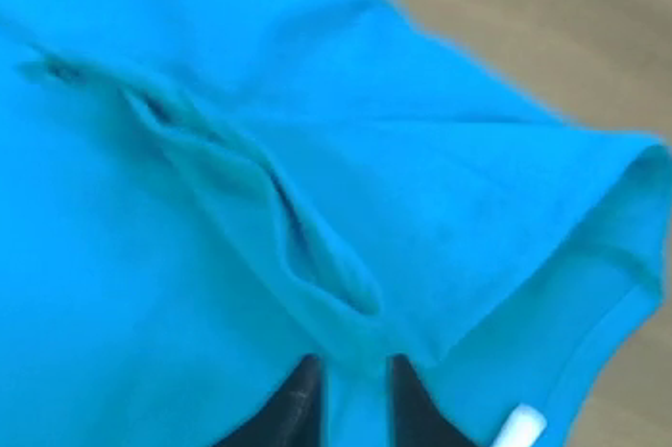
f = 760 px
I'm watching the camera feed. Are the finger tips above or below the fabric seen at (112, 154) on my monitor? below
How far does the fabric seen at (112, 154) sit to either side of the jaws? left by 8.7 cm
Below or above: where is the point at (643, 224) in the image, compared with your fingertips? above
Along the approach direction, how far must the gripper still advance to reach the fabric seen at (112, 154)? 11.9 cm
